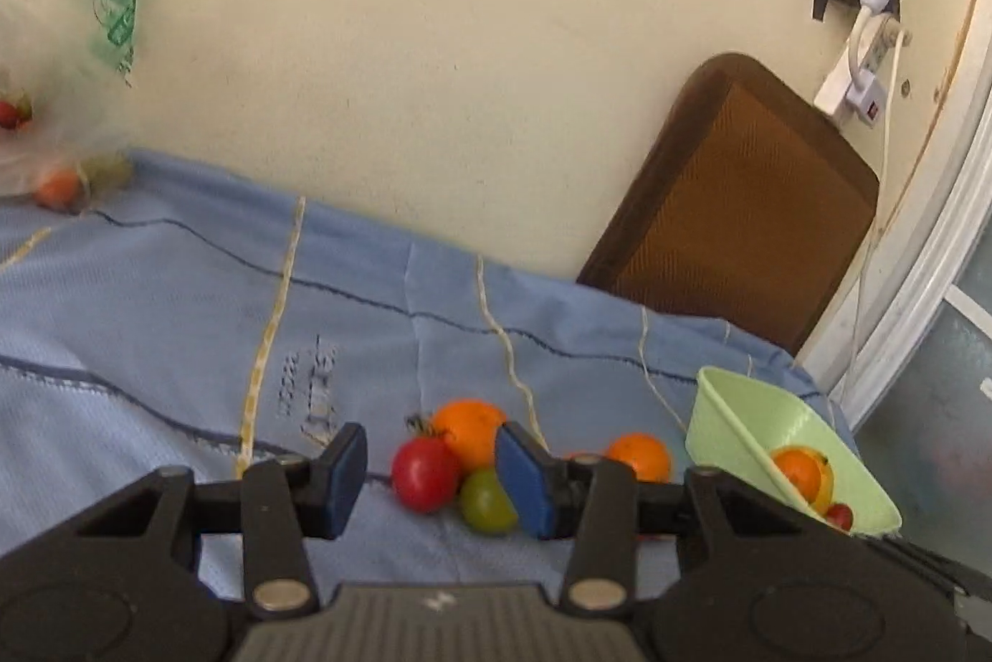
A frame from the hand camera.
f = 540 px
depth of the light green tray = 0.391 metres
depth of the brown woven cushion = 0.461 metres
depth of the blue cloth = 0.195 metres
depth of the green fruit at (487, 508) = 0.202 metres
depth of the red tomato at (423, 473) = 0.200 metres
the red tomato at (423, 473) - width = 0.027 metres
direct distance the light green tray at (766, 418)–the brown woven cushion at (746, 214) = 0.202 metres
